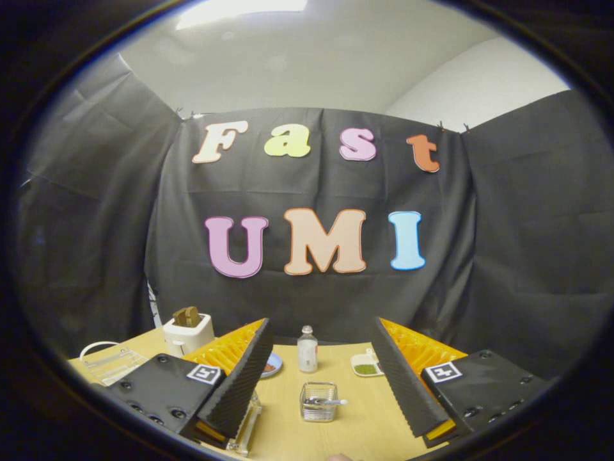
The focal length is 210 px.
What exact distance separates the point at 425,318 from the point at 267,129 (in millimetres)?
1348

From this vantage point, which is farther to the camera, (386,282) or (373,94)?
(373,94)

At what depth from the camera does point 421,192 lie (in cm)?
91.1

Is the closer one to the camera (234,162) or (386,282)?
(386,282)

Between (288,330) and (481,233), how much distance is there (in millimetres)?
1108

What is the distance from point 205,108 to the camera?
1.719m

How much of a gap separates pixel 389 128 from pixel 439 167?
380mm

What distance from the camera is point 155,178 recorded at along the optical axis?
3.035ft

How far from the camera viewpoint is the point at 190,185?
3.061ft

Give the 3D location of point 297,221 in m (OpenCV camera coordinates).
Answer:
(-0.043, -0.042, 0.888)

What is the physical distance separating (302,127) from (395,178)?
570 mm

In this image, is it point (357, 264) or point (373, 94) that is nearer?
point (357, 264)

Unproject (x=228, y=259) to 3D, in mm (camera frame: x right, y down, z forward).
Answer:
(-349, 142, 867)

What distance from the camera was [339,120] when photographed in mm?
990

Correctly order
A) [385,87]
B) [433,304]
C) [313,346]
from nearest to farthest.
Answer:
[313,346], [433,304], [385,87]

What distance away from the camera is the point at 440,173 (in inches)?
37.08

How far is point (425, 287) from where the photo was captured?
795 mm

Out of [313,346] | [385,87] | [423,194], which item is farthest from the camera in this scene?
[385,87]

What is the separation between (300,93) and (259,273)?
215.5cm

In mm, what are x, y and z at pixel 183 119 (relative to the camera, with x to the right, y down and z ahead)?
(-851, -858, 1029)

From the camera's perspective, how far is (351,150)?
966mm

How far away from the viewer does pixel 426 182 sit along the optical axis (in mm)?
931

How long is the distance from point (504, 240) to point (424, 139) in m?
0.783
